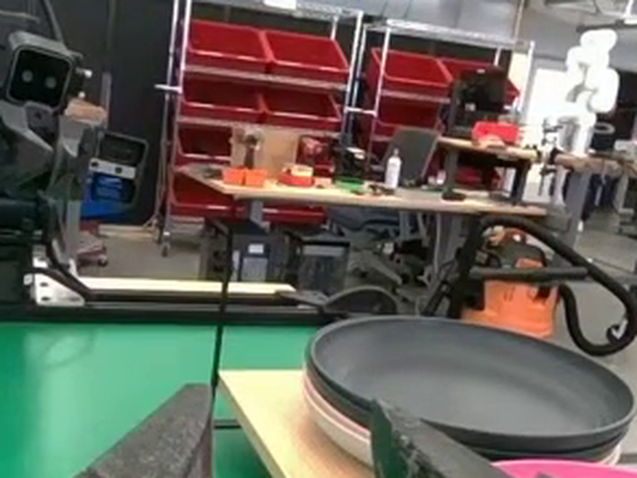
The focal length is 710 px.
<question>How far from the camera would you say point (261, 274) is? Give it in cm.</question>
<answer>291.3 centimetres</answer>
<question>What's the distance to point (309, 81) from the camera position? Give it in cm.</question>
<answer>382.5 centimetres</answer>
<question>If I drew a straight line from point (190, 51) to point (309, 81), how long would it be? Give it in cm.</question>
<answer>65.2 centimetres</answer>
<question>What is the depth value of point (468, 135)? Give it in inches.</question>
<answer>161.3 inches</answer>
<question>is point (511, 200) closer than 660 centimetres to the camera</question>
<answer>yes</answer>
